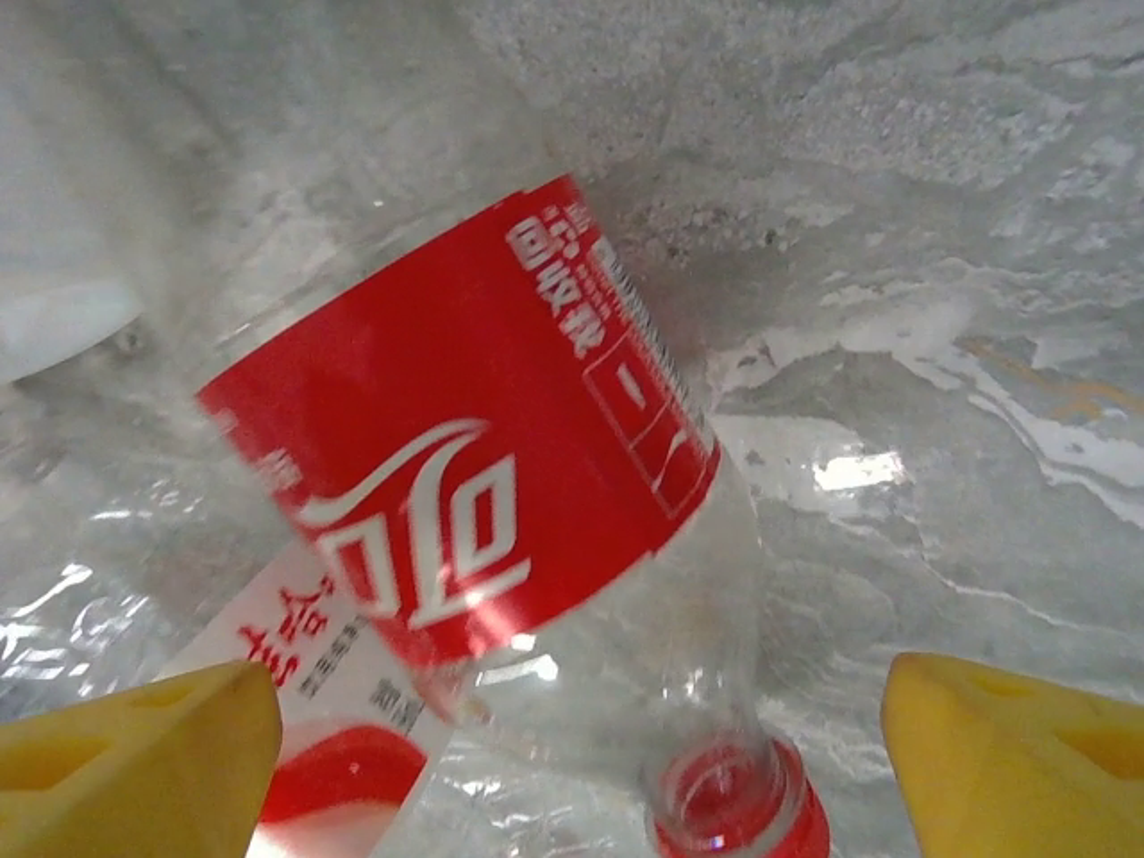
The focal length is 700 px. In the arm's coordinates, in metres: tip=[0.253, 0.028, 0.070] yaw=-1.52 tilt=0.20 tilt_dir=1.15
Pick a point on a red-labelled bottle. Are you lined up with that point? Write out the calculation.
Red-labelled bottle: at (465, 483)
Spot straight below the gripper: (604, 601)
Gap right in the picture ≈ -0.011 m
Gap up in the picture ≈ 0.034 m
Picture right, in the arm's axes = (cos(yaw), sin(yaw)) = (cos(-1.52), sin(-1.52)) = (0.051, -0.999)
Picture up, in the arm's axes = (-sin(yaw), cos(yaw)) = (0.999, 0.051)
Move = gap right * picture right + gap up * picture up = -0.011 * (0.051, -0.999) + 0.034 * (0.999, 0.051) = (0.033, 0.013) m
Target = tip + move = (0.253, 0.028) + (0.033, 0.013) = (0.286, 0.041) m
Length of the move = sqrt(0.033^2 + 0.013^2) = 0.035 m
Lined up (within 0.02 m)? 0.035 >= 0.02, so no
